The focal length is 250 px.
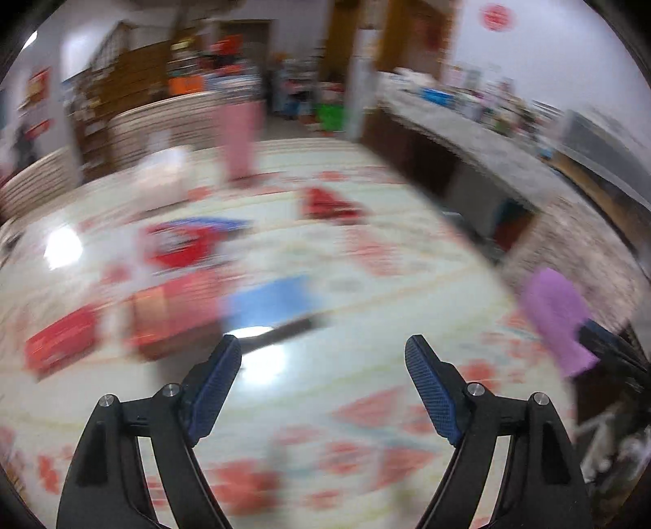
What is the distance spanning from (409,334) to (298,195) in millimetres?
281

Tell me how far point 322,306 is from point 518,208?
51.98 inches

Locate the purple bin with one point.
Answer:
(558,318)

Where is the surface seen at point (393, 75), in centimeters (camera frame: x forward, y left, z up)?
(125.9, -46.9, 131.9)

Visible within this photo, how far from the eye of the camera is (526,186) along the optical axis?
723mm

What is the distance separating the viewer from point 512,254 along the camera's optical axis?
0.589 metres

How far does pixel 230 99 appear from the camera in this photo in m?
0.315

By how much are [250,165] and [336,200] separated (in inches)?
7.38

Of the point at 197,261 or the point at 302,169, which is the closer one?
the point at 197,261

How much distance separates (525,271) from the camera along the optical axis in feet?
1.821

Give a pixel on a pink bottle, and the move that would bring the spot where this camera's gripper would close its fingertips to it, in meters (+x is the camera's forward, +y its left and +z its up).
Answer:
[240, 138], offset (0.243, 0.145, 0.264)

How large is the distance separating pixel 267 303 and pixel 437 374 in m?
0.178

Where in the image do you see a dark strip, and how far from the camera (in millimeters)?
(285, 330), 234 millimeters

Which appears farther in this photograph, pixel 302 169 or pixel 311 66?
pixel 311 66

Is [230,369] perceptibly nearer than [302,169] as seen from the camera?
Yes

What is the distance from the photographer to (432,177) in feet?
5.114

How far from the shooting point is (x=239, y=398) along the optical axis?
0.183 metres

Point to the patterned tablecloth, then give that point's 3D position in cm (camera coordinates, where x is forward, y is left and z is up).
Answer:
[346, 387], at (20.3, -2.0, -10.2)

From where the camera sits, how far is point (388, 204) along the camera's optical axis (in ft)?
1.365

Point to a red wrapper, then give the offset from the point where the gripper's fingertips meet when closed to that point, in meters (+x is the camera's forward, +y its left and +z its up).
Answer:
[330,204], offset (0.232, -0.009, 0.134)

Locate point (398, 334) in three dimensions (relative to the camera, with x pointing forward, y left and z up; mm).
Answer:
(245, -77, -66)

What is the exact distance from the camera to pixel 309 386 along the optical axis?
0.655 feet
